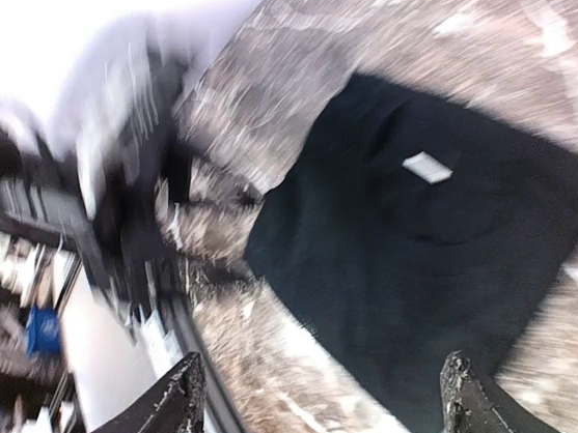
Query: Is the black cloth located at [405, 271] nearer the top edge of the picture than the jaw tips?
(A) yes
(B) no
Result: A
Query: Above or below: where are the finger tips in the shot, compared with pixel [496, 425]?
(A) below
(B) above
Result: B
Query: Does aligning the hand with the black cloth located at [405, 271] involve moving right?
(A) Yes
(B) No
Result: A
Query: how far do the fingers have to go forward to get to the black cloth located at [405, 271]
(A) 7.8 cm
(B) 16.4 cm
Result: B
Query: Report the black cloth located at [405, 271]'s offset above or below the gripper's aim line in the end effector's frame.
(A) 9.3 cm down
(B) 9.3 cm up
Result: A
